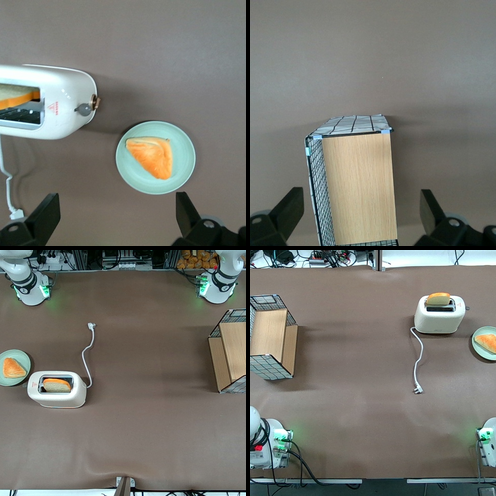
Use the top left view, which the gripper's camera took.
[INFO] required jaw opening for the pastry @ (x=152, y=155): 95 millimetres
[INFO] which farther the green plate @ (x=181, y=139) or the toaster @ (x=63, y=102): The green plate
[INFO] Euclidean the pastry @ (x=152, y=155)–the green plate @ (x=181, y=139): 86 millimetres
